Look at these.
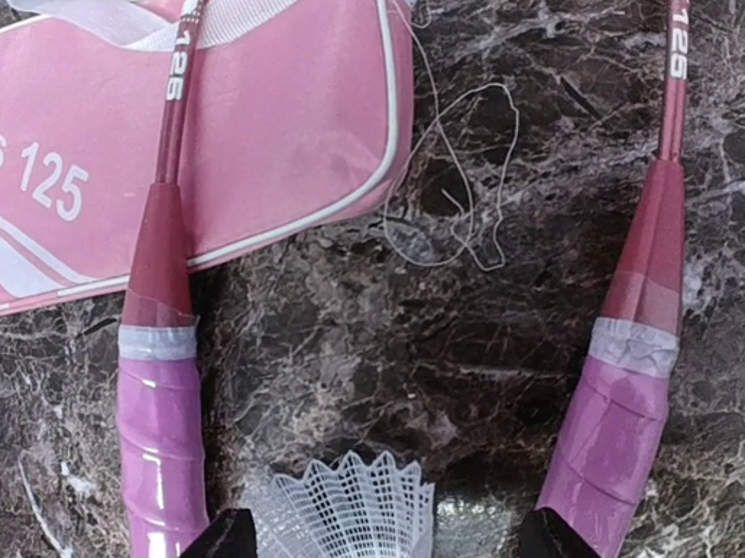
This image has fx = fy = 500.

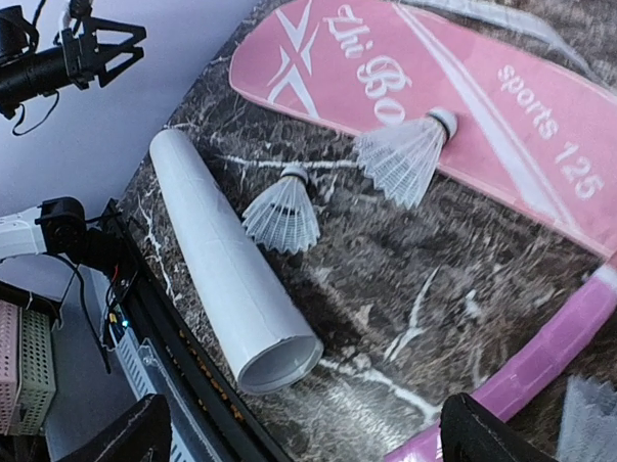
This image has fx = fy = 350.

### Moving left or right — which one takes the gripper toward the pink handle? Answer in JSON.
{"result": "right"}

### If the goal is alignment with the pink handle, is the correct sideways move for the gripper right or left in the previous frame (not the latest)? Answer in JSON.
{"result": "left"}

